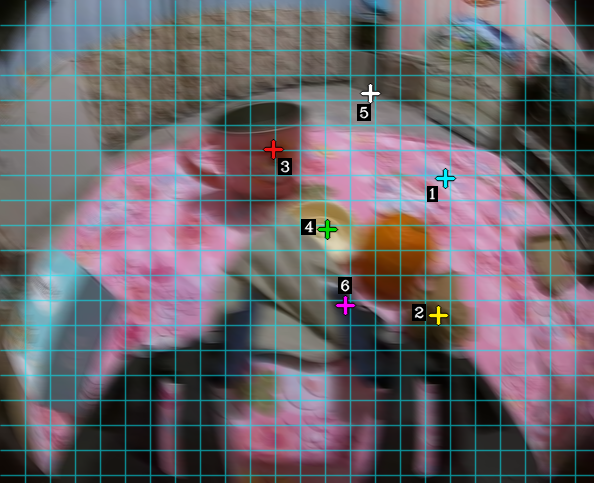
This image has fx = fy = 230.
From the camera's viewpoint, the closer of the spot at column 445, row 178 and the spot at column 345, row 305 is the spot at column 345, row 305.
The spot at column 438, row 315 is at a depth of 92 mm.
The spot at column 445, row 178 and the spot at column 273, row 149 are 206 mm apart.
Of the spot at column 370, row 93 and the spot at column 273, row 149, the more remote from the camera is the spot at column 370, row 93.
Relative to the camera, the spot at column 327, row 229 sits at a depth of 166 mm.
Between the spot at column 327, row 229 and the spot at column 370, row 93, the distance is 2591 mm.
